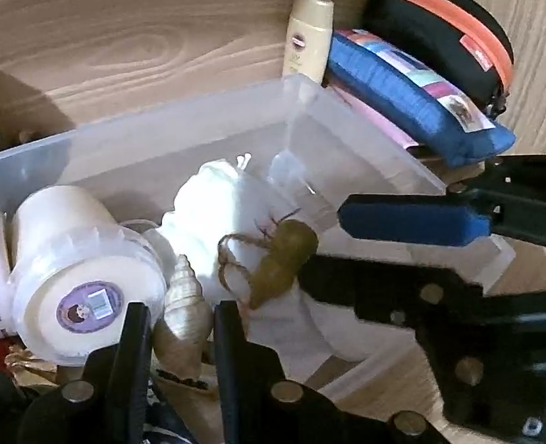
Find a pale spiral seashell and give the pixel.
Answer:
[181,313]

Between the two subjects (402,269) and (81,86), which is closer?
(402,269)

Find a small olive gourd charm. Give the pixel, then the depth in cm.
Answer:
(281, 261), 17.0 cm

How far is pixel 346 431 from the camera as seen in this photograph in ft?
0.229

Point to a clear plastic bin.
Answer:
(80, 135)

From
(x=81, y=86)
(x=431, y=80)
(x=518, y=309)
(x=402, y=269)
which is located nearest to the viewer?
(x=518, y=309)

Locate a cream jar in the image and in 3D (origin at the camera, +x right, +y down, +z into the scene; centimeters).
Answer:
(80, 274), at (-7.0, 2.0, 13.6)

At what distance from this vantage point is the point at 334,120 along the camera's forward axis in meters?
0.225

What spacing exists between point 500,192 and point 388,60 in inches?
8.63

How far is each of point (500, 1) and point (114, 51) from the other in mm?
348

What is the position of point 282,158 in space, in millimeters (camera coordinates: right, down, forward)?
(7, -42, 270)

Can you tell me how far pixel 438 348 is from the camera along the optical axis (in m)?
0.092

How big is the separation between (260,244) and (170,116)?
3.27 inches

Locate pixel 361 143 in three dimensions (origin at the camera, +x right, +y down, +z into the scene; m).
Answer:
(0.049, -0.041, 0.213)

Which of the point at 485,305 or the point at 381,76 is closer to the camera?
the point at 485,305

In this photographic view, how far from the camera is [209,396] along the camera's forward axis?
6.53 inches

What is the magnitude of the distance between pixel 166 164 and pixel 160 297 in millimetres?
84

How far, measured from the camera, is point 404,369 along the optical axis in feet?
0.648

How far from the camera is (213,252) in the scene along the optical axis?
0.175 meters

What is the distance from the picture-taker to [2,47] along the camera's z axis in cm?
20.8

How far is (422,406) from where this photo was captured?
18.4 cm
